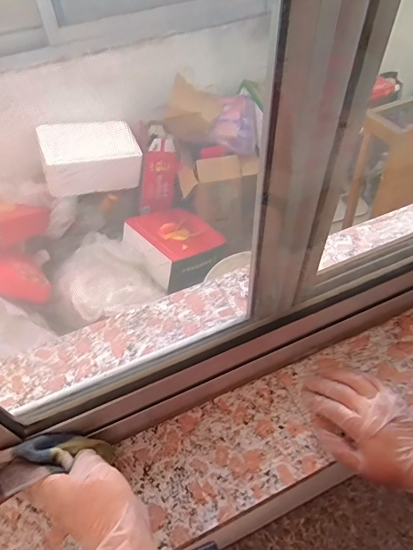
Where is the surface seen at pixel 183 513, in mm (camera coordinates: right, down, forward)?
(-23, 246, 410)

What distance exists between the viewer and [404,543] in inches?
41.54

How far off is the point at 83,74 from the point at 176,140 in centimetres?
36.6

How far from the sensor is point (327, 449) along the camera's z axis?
44.2cm

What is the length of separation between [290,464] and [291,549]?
2.593ft

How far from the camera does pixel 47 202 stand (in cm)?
141.1

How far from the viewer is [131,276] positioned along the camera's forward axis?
128.8 centimetres

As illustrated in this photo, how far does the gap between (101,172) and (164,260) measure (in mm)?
405

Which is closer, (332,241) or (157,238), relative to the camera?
(332,241)

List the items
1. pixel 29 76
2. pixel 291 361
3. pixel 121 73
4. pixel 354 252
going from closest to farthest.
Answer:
pixel 291 361 → pixel 354 252 → pixel 29 76 → pixel 121 73

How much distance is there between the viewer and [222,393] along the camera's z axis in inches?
19.00

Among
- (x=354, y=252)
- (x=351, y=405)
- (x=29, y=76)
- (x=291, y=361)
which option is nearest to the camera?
(x=351, y=405)

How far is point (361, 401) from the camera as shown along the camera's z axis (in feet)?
1.440

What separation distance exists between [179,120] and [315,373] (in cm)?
111.0

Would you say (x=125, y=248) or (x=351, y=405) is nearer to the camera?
(x=351, y=405)

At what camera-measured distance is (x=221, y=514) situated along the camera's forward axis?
40.9 cm

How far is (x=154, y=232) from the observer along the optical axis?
139.6cm

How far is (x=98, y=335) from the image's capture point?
1.774 ft

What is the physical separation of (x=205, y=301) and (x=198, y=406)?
152mm

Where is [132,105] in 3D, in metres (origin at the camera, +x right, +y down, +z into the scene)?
(-0.268, -0.615, 1.437)

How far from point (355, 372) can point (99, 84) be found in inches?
51.06

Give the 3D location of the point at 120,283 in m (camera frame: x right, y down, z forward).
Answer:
(-0.277, 0.028, 1.281)

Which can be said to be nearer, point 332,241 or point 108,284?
point 332,241
